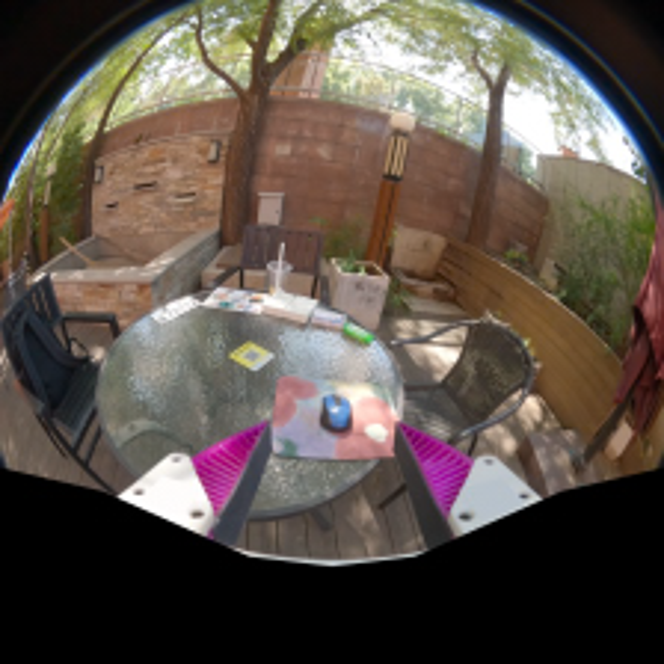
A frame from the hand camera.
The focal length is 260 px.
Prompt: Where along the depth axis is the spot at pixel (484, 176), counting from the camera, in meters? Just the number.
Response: 2.64

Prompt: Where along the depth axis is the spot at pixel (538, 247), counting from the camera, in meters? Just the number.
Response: 3.83

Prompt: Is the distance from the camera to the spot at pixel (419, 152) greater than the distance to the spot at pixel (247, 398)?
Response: Yes.

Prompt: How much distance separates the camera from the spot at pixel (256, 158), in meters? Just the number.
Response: 2.83

